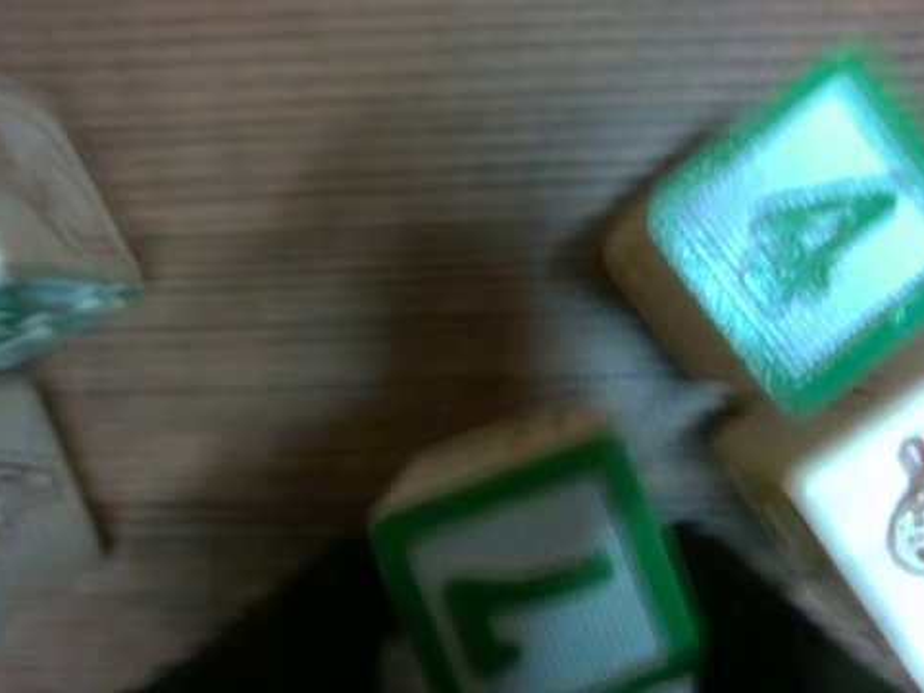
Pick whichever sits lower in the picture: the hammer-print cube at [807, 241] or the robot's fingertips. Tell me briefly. The robot's fingertips are lower in the picture.
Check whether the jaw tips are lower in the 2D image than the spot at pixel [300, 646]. No.
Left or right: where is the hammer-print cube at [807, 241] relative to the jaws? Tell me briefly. From what I can see, right.
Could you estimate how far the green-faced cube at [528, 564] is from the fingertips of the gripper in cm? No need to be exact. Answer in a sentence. I estimate 3 cm.
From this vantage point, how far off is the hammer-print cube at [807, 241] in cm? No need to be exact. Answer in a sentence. It's about 7 cm away.
